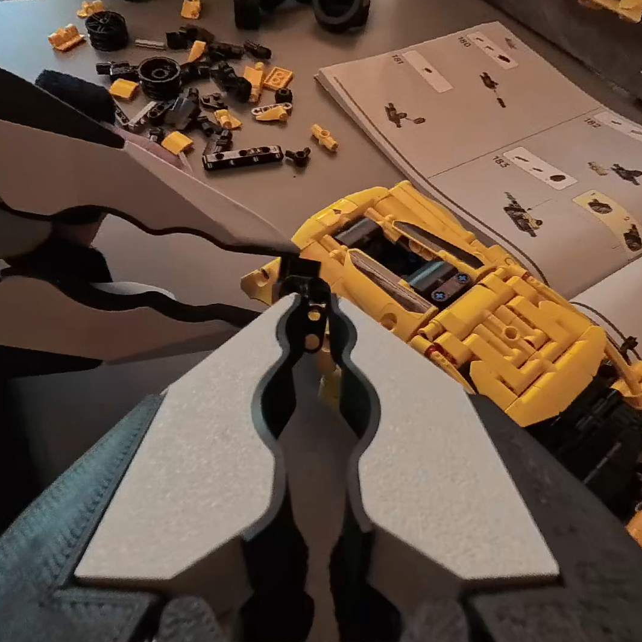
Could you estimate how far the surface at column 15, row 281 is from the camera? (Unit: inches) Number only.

6.1

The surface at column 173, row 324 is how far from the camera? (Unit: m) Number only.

0.164

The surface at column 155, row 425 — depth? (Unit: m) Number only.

0.087

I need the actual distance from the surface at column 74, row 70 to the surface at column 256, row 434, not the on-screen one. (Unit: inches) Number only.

16.1

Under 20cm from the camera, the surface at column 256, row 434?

Yes.

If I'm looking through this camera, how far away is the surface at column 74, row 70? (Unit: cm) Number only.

38.7

